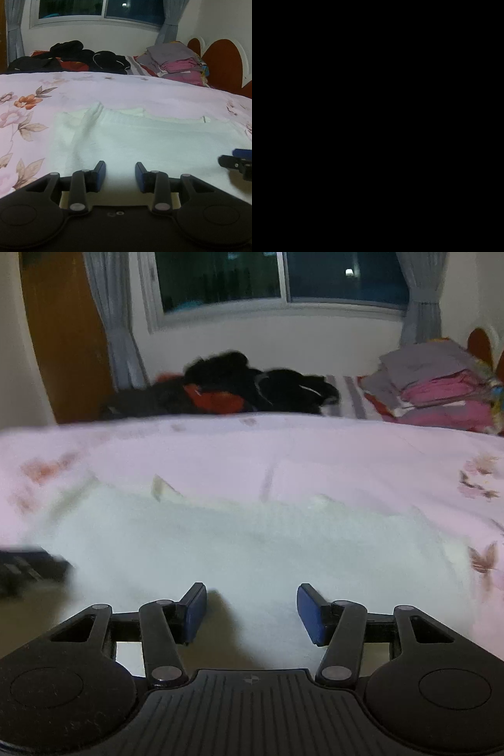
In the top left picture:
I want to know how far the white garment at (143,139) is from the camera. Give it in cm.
around 20.2 centimetres

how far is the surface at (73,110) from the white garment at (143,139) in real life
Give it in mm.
around 120 millimetres

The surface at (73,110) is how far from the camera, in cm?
around 22.1 centimetres

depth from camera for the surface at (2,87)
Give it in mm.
around 240 millimetres

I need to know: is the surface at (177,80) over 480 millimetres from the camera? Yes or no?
yes

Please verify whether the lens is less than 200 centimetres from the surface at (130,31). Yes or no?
yes

